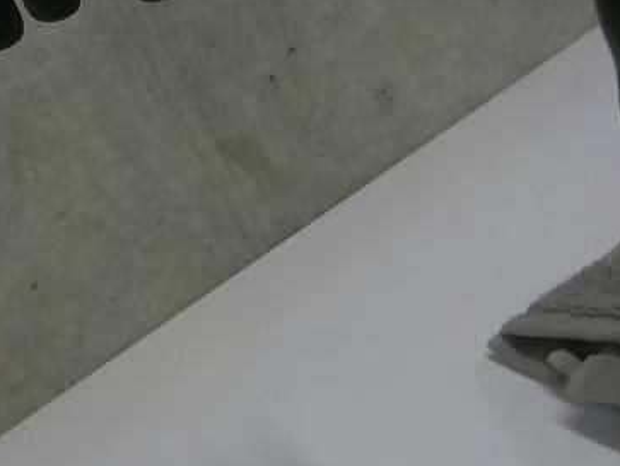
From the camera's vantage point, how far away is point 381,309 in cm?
44.7

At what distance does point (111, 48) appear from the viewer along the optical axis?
2.023 ft

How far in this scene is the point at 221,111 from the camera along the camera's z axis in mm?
671

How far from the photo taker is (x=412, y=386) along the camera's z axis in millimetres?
351

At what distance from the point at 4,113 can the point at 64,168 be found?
2.79 inches

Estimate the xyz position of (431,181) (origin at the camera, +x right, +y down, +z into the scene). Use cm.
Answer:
(11.3, -4.9, 64.4)

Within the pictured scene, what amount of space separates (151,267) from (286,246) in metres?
0.137

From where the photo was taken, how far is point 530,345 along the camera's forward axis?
32.8 cm

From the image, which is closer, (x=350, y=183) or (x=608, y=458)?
(x=608, y=458)

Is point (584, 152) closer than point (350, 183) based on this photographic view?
Yes

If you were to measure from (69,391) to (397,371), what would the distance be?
1.203 feet

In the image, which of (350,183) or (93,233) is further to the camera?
(350,183)

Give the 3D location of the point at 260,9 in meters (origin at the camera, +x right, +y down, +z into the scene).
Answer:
(-0.052, -0.231, 0.684)

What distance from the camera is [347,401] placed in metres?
0.366

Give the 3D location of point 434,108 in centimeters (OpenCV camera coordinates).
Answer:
(14.4, -14.5, 79.0)

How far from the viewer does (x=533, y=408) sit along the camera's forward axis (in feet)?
0.964

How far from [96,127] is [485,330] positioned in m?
0.415

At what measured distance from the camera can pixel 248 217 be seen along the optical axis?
691mm

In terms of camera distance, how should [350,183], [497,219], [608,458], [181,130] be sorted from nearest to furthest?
[608,458], [497,219], [181,130], [350,183]

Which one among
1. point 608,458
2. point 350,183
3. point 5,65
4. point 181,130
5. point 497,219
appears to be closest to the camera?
point 608,458

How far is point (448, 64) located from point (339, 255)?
0.335m

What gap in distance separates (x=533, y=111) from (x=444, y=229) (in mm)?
235

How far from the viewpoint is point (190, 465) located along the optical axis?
1.255ft
